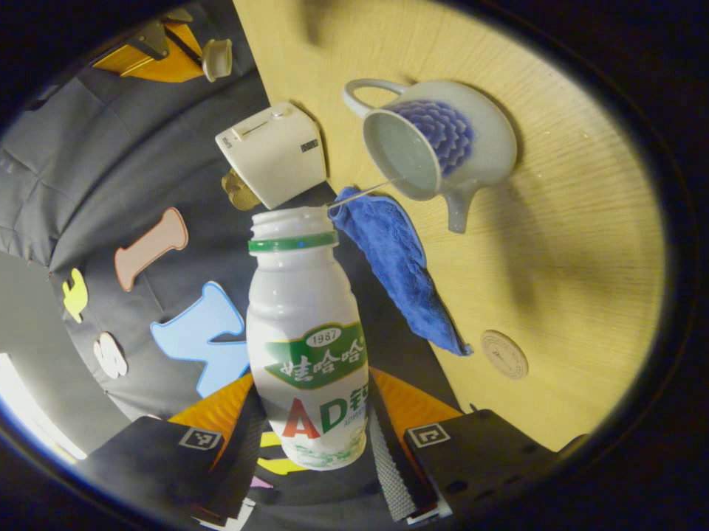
is the point at (494, 359) behind the blue cloth located at (396, 272) depth-wise
Write 1 for yes and 0 for no.

0

distance from the point at (201, 156) to the blue cloth located at (396, 272), in mm? A rough figure will do.

The real-world distance between the point at (201, 156) and the blue cloth located at (396, 272) is approximately 667 mm.

what depth is the point at (201, 156) at
Use mm. A rough figure will do.

From the viewpoint of this photo, the point at (201, 156) is 535 mm away.

Are the camera and the point at (283, 328) less than 160 mm apart? Write 1 for yes and 0 for no.

1

In this picture, how far from the camera is the point at (168, 141), in mm? A rough figure will do.

The z-distance from the camera to the point at (168, 141) is 510 mm.

